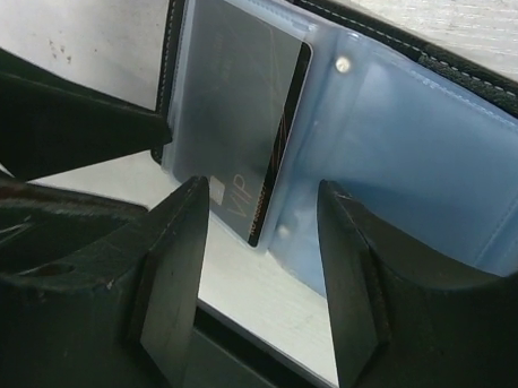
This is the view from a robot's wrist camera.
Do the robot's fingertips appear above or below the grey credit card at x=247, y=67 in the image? below
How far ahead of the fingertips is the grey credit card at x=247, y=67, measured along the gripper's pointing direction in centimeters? 3.3cm
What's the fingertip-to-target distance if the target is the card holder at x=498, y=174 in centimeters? 7.1cm
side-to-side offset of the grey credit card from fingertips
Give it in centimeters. 0.5cm to the left
